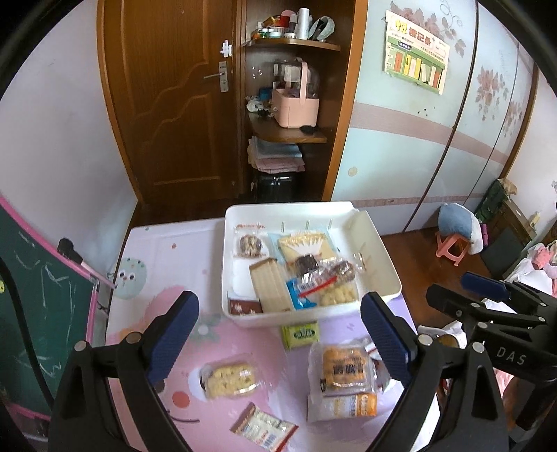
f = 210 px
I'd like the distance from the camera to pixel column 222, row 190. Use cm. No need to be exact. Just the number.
153
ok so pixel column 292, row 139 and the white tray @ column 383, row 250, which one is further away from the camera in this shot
pixel column 292, row 139
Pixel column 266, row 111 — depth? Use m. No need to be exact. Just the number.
0.98
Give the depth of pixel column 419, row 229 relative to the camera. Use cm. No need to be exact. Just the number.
151
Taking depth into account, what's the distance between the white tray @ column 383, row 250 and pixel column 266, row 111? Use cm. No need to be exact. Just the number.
93
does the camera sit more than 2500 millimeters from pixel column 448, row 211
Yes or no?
No.
